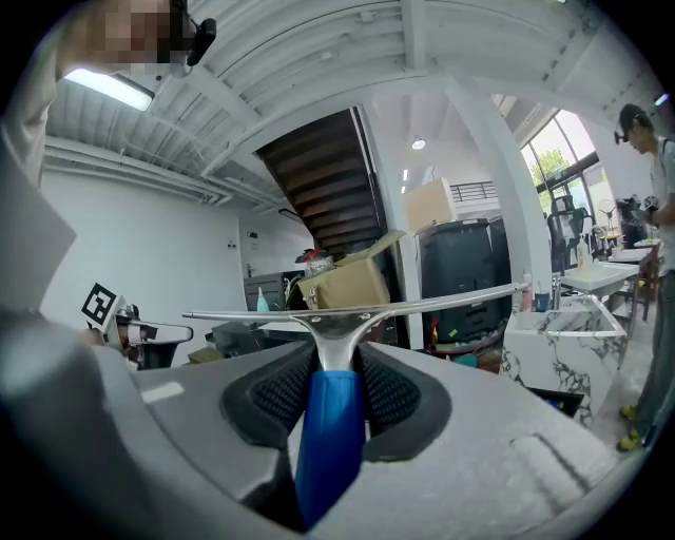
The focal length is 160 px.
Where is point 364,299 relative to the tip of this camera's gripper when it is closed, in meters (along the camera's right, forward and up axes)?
(0.173, 0.855, -0.139)

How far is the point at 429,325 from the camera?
3.684ft

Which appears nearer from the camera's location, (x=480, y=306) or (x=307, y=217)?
(x=480, y=306)

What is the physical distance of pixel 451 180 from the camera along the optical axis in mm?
5006

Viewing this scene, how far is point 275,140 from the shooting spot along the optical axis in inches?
64.03

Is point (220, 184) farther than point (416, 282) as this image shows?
Yes

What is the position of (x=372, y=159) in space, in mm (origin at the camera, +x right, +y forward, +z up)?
(513, 2025, 1564)

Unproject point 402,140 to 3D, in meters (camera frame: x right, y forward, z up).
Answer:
(2.253, 4.451, 4.409)

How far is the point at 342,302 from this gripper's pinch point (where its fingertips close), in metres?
0.92

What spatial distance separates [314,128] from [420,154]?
5471 mm

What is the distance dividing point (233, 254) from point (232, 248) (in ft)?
0.40

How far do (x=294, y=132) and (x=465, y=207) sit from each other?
6.44 metres

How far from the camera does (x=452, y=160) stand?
461.4cm

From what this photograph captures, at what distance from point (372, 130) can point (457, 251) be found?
120.6 cm

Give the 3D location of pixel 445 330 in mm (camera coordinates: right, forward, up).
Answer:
(797, 1001, -463)

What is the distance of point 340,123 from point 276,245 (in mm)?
3055

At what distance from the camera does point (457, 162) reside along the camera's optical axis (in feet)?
15.09

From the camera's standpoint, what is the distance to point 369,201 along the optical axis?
229.4cm

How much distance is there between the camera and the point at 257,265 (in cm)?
321.8

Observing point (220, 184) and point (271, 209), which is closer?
point (220, 184)

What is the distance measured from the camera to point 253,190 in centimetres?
234.8

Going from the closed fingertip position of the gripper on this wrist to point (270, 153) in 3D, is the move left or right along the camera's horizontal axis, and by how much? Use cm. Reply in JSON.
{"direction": "left", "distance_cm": 84.2}

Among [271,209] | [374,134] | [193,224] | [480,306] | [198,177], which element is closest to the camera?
[480,306]

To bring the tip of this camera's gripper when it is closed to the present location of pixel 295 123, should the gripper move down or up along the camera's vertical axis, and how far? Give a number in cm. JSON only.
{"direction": "up", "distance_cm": 152.9}

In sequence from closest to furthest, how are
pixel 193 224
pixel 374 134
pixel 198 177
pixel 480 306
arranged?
pixel 480 306, pixel 374 134, pixel 198 177, pixel 193 224

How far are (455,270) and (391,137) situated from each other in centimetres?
551.9

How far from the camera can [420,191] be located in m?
2.10
